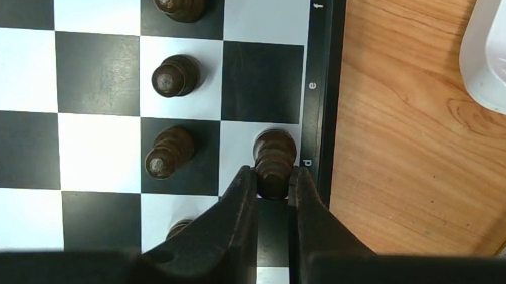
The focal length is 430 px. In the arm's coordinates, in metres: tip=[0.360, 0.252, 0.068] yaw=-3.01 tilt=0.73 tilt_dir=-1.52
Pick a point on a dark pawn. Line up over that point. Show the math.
Dark pawn: at (172, 151)
Spot straight below the gripper: (277, 177)
Error right in the picture ≈ -0.037 m
Error up in the picture ≈ 0.007 m
Picture right, in the arm's axes = (cos(yaw), sin(yaw)) = (cos(-3.01), sin(-3.01)) = (-0.991, -0.131)
Picture up, in the arm's axes = (-sin(yaw), cos(yaw)) = (0.131, -0.991)
Move = error right × picture right + error up × picture up = -0.037 × (-0.991, -0.131) + 0.007 × (0.131, -0.991) = (0.038, -0.002) m
Goal = tip + move = (0.360, 0.252) + (0.038, -0.002) = (0.398, 0.250) m
Distance to move = √(0.038² + (-0.002)²) = 0.038 m
Lined up already (within 0.02 m)? 0.038 ≥ 0.02, so no
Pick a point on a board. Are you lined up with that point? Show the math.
Board: at (24, 37)
Spot straight below the gripper: (277, 177)
Error right in the picture ≈ -0.094 m
Error up in the picture ≈ 0.049 m
Picture right, in the arm's axes = (cos(yaw), sin(yaw)) = (cos(-3.01), sin(-3.01)) = (-0.991, -0.131)
Picture up, in the arm's axes = (-sin(yaw), cos(yaw)) = (0.131, -0.991)
Move = error right × picture right + error up × picture up = -0.094 × (-0.991, -0.131) + 0.049 × (0.131, -0.991) = (0.100, -0.036) m
Goal = tip + move = (0.360, 0.252) + (0.100, -0.036) = (0.460, 0.216) m
Distance to move = √(0.100² + (-0.036)²) = 0.106 m
Lined up (within 0.02 m)? 0.106 ≥ 0.02, so no
